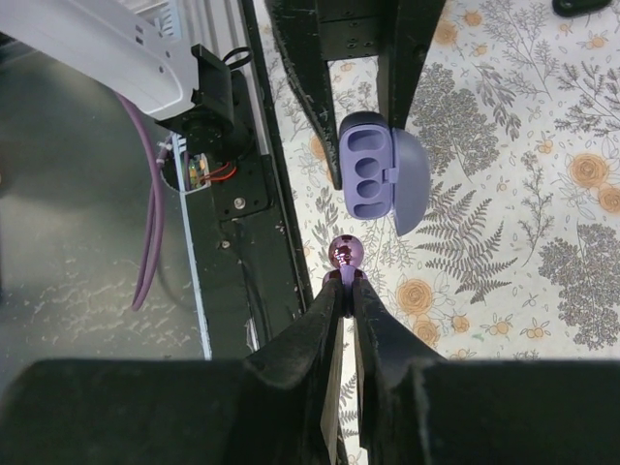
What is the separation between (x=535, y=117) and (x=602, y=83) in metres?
0.083

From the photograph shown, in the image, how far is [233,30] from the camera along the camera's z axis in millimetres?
595

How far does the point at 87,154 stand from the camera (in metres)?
0.622

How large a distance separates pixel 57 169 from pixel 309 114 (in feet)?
1.783

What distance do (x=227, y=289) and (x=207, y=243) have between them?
0.064 m

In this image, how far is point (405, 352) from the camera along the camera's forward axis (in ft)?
0.268

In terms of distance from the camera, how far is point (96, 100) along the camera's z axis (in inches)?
25.09

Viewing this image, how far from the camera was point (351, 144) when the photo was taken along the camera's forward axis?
21.2cm

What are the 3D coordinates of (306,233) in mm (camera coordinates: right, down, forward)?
(-3, 2, 509)

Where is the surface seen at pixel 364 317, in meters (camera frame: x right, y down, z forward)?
(0.014, 0.021, 0.104)

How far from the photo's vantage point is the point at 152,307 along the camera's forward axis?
21.42 inches

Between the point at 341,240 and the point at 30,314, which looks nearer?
the point at 341,240

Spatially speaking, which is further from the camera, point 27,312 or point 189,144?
point 27,312

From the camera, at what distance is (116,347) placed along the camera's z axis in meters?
0.547

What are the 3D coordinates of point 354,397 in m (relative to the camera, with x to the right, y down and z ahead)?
(0.049, 0.183, 0.458)

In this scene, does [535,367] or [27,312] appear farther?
[27,312]

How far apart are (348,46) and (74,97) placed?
0.559 m

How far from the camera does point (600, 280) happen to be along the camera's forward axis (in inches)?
16.11

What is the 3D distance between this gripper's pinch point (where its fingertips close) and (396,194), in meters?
0.078

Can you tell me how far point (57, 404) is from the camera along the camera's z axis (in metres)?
0.034

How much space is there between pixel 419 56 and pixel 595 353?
376 millimetres

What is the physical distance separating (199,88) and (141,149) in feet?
0.726

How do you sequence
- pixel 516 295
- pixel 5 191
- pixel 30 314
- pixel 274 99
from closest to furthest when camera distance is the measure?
pixel 516 295 < pixel 274 99 < pixel 30 314 < pixel 5 191

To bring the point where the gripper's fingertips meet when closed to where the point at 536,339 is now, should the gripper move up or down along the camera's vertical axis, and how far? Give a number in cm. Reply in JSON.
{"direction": "down", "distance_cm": 9.3}

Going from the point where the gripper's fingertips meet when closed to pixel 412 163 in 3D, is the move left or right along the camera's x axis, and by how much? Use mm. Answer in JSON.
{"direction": "right", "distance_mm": 35}

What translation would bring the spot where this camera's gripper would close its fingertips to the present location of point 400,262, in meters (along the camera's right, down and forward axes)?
(0.090, 0.014, 0.323)

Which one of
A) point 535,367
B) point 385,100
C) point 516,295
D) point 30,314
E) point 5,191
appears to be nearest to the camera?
point 535,367
